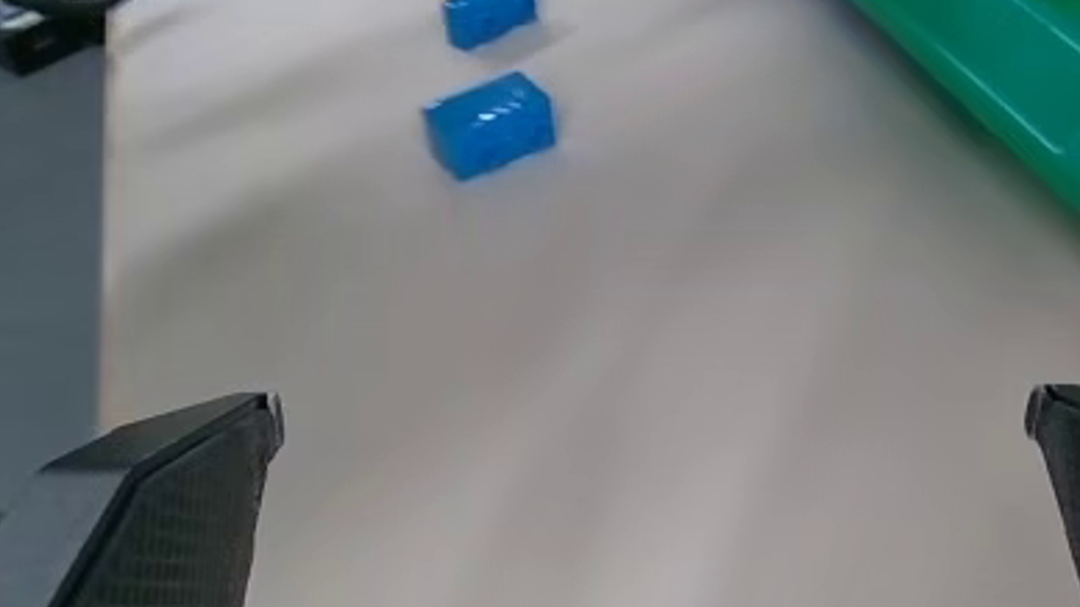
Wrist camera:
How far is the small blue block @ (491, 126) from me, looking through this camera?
0.294 m
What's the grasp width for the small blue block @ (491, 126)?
0.022 m
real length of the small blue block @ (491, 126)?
0.035 m
